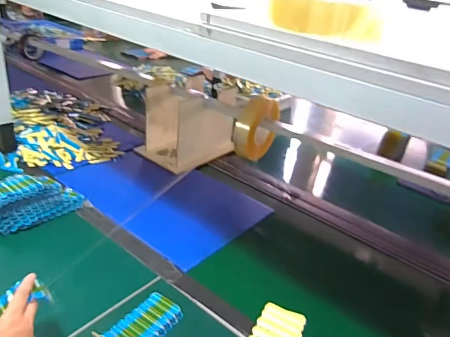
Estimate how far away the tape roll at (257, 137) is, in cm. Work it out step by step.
Edge pixels: (263, 96), (246, 159)
Real span ≈ 17.9 cm
Span in the image = sqrt((263 - 246)^2 + (159 - 96)^2) = 65 px
Focal length ≈ 390 px
Depth = focal length * real span / span in the image = 390 * 17.9 / 65 = 107.4 cm
